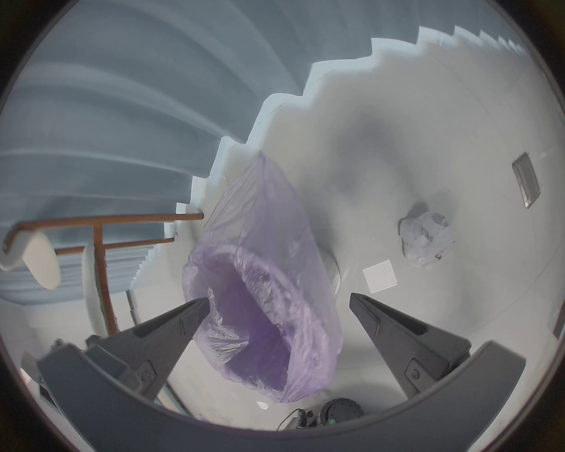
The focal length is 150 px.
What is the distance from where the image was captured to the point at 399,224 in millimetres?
268

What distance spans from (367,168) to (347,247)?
0.180 m

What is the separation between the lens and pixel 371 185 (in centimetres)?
29.1

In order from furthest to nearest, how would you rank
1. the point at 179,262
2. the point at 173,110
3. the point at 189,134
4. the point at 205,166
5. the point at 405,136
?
the point at 179,262 → the point at 205,166 → the point at 189,134 → the point at 173,110 → the point at 405,136

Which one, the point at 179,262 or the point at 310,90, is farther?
the point at 179,262

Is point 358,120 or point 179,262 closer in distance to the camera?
point 358,120

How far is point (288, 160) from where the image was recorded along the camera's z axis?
374 mm

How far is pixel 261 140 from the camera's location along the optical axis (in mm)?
410

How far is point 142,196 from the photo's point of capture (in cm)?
39.7

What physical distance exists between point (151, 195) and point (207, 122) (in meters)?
0.330

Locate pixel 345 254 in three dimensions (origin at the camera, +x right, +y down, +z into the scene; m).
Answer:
(0.143, 0.063, 0.326)

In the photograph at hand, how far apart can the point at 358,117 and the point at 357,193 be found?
0.182m

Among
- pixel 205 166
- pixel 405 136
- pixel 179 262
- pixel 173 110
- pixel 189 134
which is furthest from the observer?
pixel 179 262

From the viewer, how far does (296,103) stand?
1.139ft

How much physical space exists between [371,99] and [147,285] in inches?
74.78

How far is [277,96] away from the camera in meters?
0.370

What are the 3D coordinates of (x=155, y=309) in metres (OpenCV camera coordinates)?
(-1.166, 0.764, 1.040)

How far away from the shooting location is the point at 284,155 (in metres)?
0.379

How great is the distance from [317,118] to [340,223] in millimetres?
266

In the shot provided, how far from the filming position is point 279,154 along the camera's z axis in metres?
0.385

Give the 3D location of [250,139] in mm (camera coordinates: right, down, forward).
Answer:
(-97, -268, 430)

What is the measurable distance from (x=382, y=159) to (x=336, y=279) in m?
0.286
